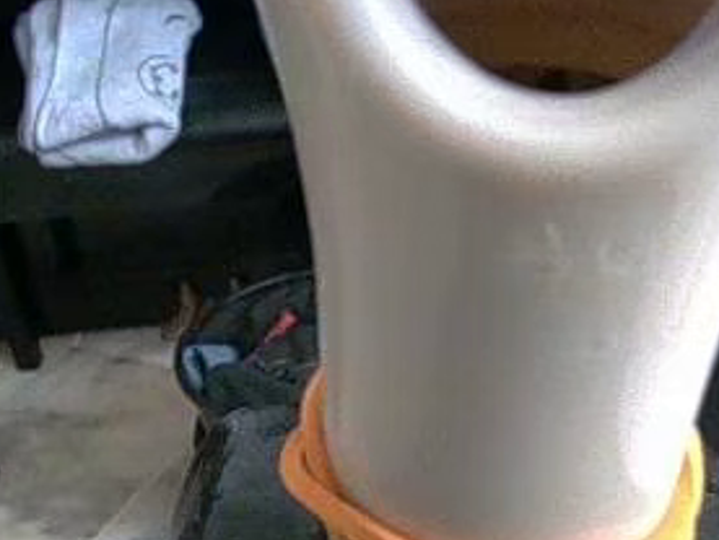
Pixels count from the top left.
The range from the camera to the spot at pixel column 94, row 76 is 100 centimeters.
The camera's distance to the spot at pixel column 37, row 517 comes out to 119 centimeters.
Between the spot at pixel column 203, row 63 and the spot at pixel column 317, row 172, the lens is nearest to the spot at pixel column 317, row 172.
